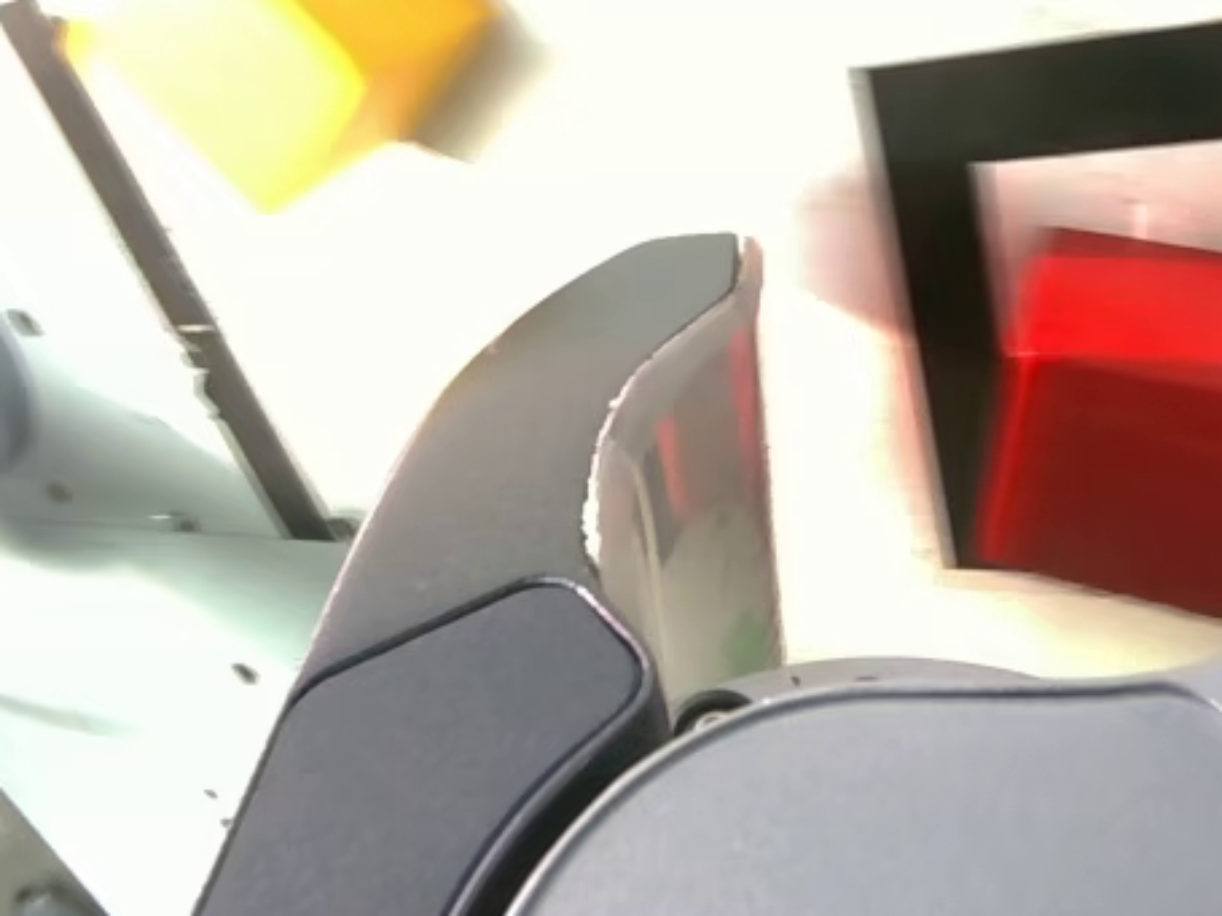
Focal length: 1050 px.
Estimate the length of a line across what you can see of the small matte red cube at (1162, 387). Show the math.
True size ≈ 5.3 cm
Edges: (1122, 592), (1190, 252)
Apparent size = √((1190 - 1122)² + (592 - 252)²) = 347 px
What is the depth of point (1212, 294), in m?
0.154
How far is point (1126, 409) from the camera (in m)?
0.140
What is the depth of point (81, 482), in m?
0.318
